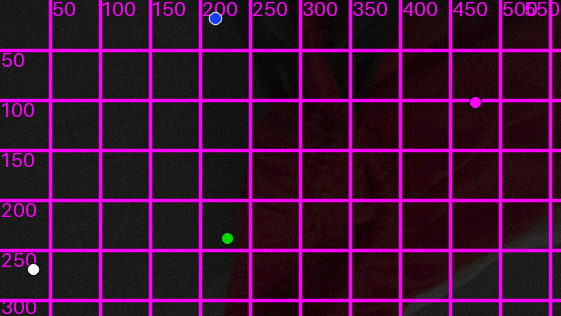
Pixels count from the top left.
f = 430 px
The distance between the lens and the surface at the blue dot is 4.3in.
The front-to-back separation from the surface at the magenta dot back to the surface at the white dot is 0.9in.
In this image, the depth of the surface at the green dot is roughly 6.2in.
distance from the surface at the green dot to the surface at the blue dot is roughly 3.2in
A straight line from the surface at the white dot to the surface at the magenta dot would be 5.6in long.
